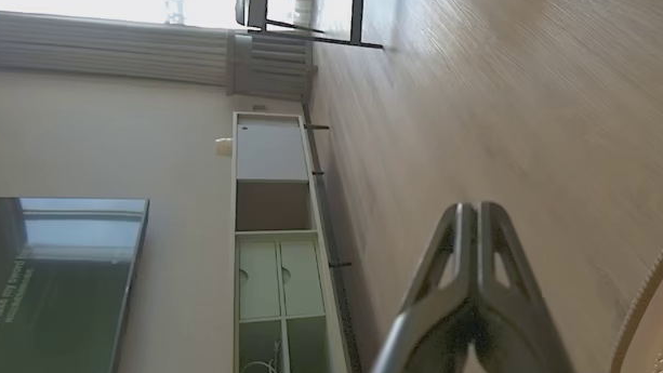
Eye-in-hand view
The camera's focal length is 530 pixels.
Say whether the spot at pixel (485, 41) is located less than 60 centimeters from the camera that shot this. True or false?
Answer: False
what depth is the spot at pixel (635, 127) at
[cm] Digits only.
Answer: 63.0
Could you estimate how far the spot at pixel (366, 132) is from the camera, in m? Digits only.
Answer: 2.251
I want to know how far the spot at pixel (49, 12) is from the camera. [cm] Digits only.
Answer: 412.6
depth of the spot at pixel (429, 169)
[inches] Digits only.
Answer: 58.1
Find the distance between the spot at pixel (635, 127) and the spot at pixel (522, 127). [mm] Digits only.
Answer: 317
